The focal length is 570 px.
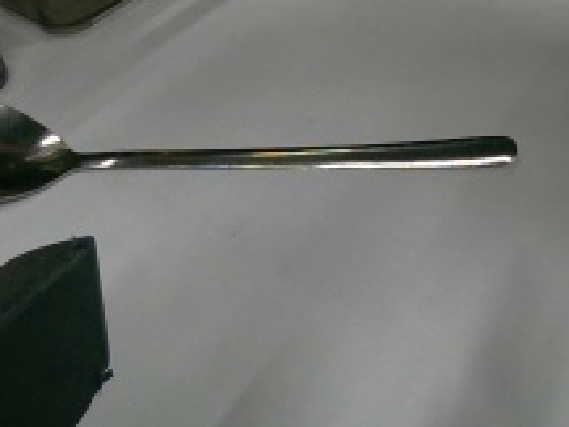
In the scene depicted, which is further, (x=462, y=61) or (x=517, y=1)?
(x=517, y=1)

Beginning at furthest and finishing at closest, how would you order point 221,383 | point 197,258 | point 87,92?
point 87,92, point 197,258, point 221,383

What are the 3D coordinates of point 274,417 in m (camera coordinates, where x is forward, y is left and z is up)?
(0.128, 0.002, -0.046)

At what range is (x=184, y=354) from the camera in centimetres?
13.7

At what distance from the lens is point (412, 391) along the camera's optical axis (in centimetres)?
13.2

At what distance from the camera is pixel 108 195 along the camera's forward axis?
0.167m

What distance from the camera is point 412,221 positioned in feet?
0.537

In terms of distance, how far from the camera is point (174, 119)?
7.40 inches

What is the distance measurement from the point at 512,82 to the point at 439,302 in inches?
4.05

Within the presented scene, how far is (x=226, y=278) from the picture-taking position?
15.1 cm

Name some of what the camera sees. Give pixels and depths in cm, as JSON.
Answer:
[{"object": "spoon", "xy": [38, 150], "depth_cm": 16.9}]

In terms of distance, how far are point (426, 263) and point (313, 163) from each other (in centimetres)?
4.7

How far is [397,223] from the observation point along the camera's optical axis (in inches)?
6.42

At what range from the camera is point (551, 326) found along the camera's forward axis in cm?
14.3

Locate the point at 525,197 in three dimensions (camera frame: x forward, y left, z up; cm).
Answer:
(17.0, -7.5, 0.5)

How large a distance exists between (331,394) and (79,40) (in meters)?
0.157

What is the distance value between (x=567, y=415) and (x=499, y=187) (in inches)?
2.81

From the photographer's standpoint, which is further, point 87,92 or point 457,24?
point 457,24
